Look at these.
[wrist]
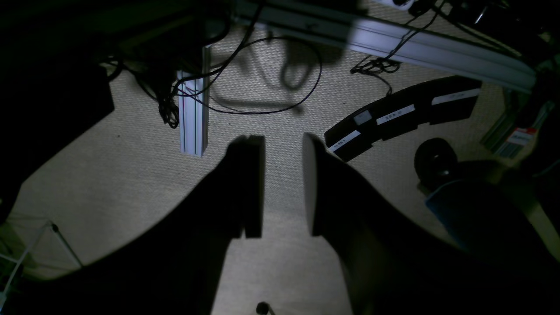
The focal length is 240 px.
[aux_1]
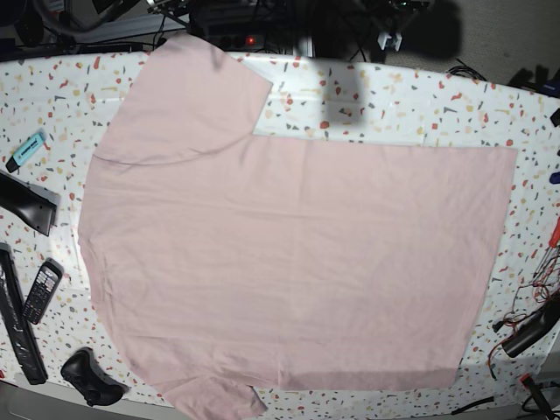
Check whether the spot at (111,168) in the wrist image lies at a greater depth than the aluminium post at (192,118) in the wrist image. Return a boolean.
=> true
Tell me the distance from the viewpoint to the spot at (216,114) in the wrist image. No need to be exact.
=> about 61 centimeters
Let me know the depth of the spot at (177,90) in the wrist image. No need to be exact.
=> about 53 centimeters
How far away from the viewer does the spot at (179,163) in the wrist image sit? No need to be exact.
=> about 71 centimeters
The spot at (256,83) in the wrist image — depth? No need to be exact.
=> about 55 centimeters
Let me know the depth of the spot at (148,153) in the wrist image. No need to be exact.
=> about 69 centimeters
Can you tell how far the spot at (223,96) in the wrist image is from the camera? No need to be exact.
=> about 57 centimeters
